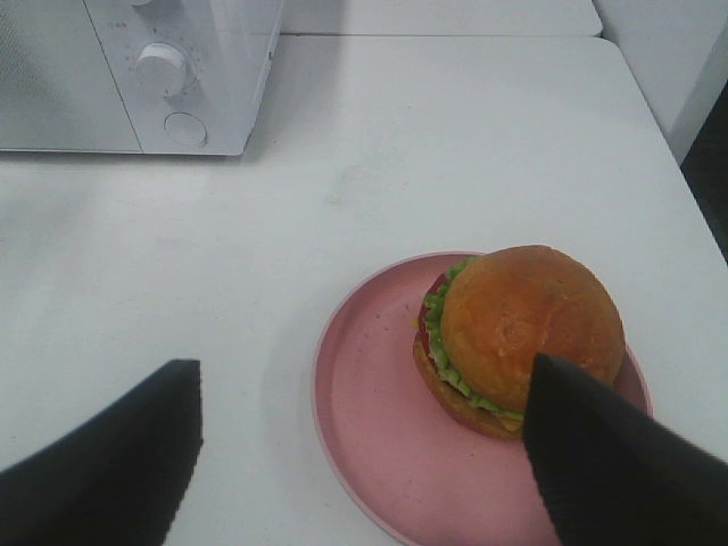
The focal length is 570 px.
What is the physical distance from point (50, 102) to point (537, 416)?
50.1 centimetres

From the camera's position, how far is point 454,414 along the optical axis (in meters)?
0.357

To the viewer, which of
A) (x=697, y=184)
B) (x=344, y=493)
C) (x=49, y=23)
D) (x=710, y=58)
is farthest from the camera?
(x=697, y=184)

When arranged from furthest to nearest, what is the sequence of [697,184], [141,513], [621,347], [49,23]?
1. [697,184]
2. [49,23]
3. [621,347]
4. [141,513]

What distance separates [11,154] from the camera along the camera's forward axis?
0.547m

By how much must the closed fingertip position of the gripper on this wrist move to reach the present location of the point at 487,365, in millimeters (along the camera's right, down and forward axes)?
(66, 31, 187)

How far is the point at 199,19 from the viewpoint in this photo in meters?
0.420

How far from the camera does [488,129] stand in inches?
22.45

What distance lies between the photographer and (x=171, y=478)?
0.102 meters

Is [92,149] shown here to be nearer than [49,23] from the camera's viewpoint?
No

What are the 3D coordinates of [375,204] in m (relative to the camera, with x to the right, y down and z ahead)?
(0.011, -0.042, 0.502)

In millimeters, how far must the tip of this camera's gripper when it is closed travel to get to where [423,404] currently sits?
269

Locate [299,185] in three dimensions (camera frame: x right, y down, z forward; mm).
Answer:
(-59, -59, 518)

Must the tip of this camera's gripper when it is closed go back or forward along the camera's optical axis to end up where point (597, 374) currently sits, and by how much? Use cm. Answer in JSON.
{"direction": "forward", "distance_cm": 17.9}

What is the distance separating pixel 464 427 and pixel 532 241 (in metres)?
0.178

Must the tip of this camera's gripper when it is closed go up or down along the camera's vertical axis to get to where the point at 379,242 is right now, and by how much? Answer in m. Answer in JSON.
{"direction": "up", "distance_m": 0.038}

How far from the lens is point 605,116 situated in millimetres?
585

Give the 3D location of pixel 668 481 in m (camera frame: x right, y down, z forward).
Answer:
(0.039, 0.029, 0.073)

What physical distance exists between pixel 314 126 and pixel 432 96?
0.439ft

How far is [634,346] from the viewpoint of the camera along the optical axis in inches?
16.16

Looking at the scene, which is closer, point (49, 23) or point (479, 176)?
point (49, 23)

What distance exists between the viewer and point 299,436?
0.367 m

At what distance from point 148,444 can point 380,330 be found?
325mm

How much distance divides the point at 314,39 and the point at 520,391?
0.521 meters

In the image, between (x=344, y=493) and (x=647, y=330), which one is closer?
(x=344, y=493)

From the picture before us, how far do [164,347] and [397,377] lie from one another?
0.169 meters

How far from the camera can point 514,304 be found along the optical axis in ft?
0.999
